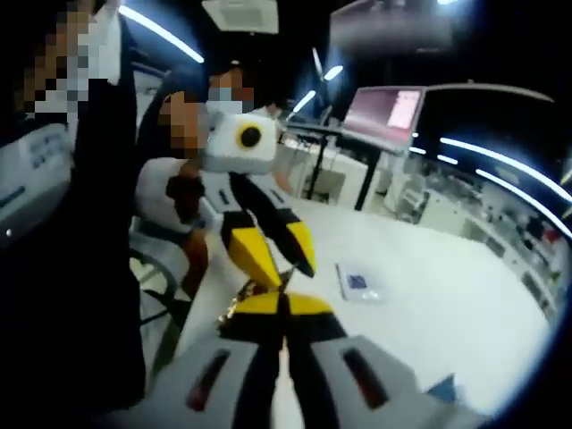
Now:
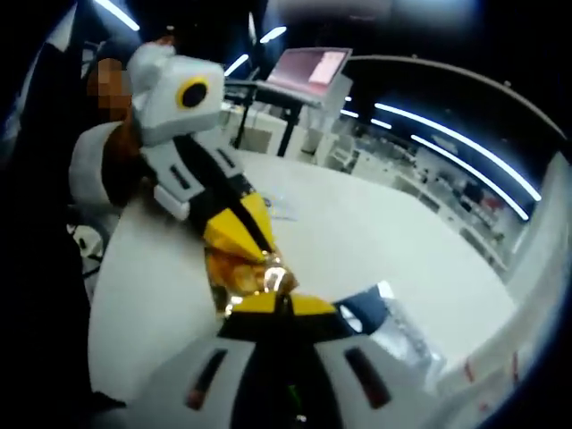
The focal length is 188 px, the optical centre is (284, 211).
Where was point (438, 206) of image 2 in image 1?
[503, 248]
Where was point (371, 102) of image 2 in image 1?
[437, 136]
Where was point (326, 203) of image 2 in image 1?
[414, 274]
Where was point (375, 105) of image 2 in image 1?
[441, 139]
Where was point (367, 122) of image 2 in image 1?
[434, 159]
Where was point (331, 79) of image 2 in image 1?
[410, 123]
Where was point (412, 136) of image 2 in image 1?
[477, 170]
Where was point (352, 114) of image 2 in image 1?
[420, 151]
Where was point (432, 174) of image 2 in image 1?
[496, 211]
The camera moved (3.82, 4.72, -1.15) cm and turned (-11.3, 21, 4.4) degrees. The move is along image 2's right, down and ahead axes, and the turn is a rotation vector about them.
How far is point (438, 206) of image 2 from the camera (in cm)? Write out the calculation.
Match in image 1: (503, 248)
Lens distortion: too large to triangulate
Depth by eye ≈ 181.6 cm
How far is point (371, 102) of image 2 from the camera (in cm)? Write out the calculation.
Match in image 1: (437, 136)
Lens distortion: too large to triangulate
Depth by eye ≈ 399.0 cm
